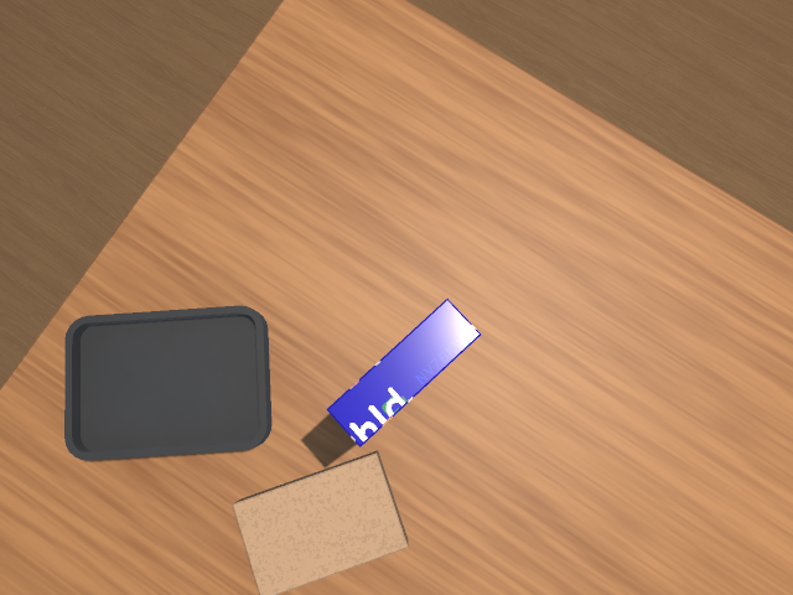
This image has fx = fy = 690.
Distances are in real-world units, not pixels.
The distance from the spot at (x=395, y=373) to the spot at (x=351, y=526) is 16.1 cm.
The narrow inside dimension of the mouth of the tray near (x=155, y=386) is 8.2 cm.
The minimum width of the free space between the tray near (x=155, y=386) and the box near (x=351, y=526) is 2.8 cm.
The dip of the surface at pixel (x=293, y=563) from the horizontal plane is 0 deg.
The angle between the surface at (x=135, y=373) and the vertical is 90 deg.
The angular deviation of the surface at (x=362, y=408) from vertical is 90 deg.
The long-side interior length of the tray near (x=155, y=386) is 11.8 cm.
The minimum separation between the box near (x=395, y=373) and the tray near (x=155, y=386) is 5.4 cm.
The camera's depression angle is 82 deg.
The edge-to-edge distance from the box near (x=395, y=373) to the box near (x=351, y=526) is 1.3 cm.
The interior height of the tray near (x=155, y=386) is 1.1 cm.
